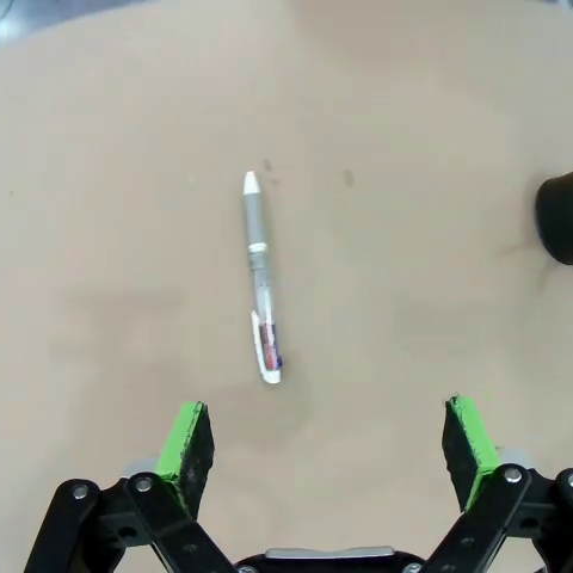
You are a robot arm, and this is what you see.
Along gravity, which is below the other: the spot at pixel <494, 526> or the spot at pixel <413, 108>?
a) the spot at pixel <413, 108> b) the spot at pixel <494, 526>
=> a
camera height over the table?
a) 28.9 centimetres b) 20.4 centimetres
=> a
